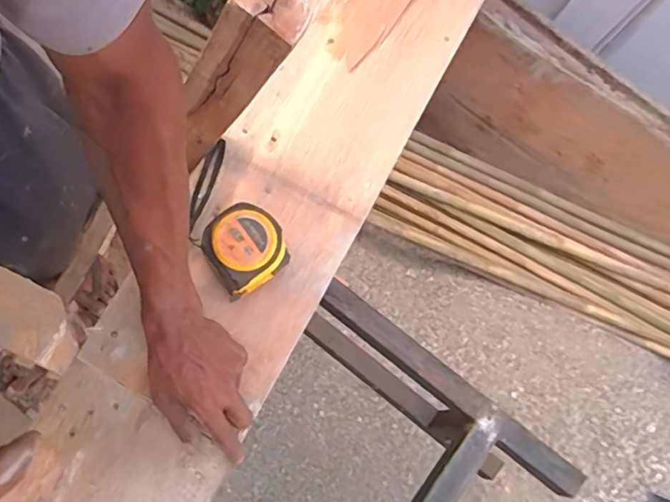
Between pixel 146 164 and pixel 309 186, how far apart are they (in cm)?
26.0

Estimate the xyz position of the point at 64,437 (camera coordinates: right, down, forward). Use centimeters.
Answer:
(-24.9, 17.3, 47.4)

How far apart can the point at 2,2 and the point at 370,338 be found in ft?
2.238

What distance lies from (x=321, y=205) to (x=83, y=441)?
1.080 ft

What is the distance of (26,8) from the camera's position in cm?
23.1

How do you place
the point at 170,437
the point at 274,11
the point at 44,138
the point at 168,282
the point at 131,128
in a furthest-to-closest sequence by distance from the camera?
1. the point at 44,138
2. the point at 170,437
3. the point at 168,282
4. the point at 274,11
5. the point at 131,128

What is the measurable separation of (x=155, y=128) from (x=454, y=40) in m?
0.445

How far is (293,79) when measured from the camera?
63.0 cm

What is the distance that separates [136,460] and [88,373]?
0.094 meters

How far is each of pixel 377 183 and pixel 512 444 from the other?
0.447 metres

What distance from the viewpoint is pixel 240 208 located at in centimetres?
52.0

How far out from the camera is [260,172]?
586 millimetres

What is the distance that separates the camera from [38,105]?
53.0cm

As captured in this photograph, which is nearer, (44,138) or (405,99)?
(44,138)

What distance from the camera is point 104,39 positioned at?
26.1cm

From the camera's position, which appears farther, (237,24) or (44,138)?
(44,138)

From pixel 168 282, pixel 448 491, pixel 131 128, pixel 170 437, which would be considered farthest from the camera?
pixel 448 491

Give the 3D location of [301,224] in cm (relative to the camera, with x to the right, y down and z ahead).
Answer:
(-3.7, -2.7, 57.8)

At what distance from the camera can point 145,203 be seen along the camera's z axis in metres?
0.376

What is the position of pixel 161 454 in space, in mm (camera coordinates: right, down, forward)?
(-159, 187, 485)

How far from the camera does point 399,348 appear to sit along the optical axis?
831 mm

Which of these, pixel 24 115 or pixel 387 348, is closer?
pixel 24 115

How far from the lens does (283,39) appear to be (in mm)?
376
